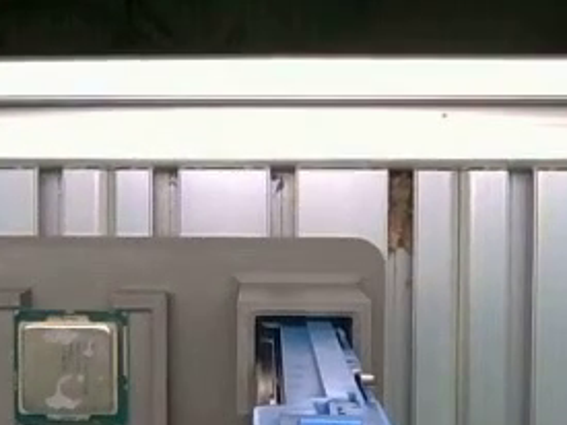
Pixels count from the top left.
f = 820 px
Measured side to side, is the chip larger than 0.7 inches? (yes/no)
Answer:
yes
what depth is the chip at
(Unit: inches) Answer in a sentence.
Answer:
I'd estimate 10.2 inches.
